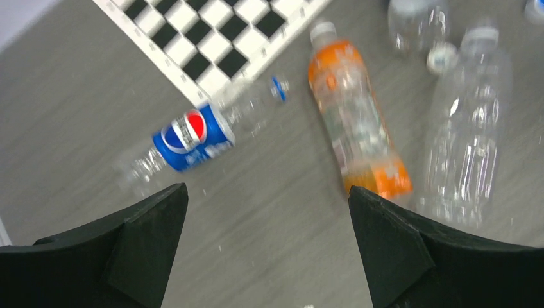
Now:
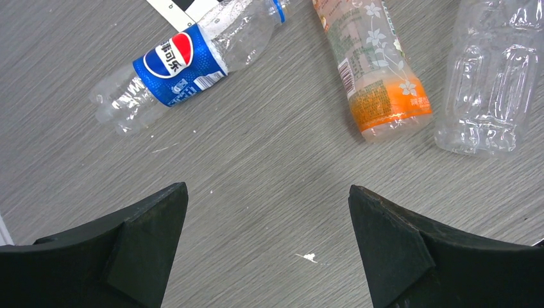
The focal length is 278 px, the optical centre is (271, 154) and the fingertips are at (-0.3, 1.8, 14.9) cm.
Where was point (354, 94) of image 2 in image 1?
[346, 171]
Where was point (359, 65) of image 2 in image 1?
[350, 148]
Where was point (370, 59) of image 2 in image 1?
[359, 145]
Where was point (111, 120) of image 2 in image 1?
[131, 186]
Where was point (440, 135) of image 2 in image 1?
[420, 206]
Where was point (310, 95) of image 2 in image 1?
[308, 162]
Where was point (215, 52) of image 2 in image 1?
[225, 130]
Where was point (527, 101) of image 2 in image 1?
[489, 186]
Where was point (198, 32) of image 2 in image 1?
[211, 113]
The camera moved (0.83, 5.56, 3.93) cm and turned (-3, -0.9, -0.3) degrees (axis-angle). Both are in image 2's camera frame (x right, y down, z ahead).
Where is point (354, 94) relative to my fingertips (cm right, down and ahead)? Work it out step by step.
Same point in image 1: (346, 171)
Lens distortion: small
Corrected for the turn = (346, 171) rotated by (3, 0.9, 0.3) degrees = (351, 157)
Shift in y = 157 − 94 = 63 px
Pixels from centre = 157 − 154 = 3 px
Depth = (focal length × move down − pixels from centre × move ahead) / shift = (278 × 5.56 − 3 × 3.93) / 63 = (1545.68 − 11.79) / 63 = 1533.89 / 63 = 24.3 cm
Right of the camera = (x − centre x) × depth / focal length = (354 − 271) × 24.3 / 278 = 7.3 cm
Down from the camera = (y − centre y) × depth / focal length = (94 − 154) × 24.3 / 278 = -5.2 cm
From the fingertips = (right, down, depth) − fingertips = (7.3, -5.2, 24.3) − (-0.3, 1.8, 14.9) = (7.6, -7.0, 9.4) cm
If I closed now, would that point be between the fingertips? no
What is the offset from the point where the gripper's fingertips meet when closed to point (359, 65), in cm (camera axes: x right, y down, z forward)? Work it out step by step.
Same point in image 1: (350, 148)
Lens distortion: small
Corrected for the turn = (350, 148) rotated by (3, 0.9, 0.3) degrees = (355, 134)
Shift in y = 134 − 65 = 69 px
Pixels from centre = 134 − 154 = -20 px
Depth = (focal length × move down − pixels from centre × move ahead) / shift = (278 × 5.56 − (-20) × 3.93) / 69 = (1545.68 − (-78.6)) / 69 = 1624.28 / 69 = 23.5 cm
Right of the camera = (x − centre x) × depth / focal length = (359 − 271) × 23.5 / 278 = 7.4 cm
Down from the camera = (y − centre y) × depth / focal length = (65 − 154) × 23.5 / 278 = -7.5 cm
From the fingertips = (right, down, depth) − fingertips = (7.4, -7.5, 23.5) − (-0.3, 1.8, 14.9) = (7.7, -9.3, 8.6) cm
If I closed now, would that point be between the fingertips? no
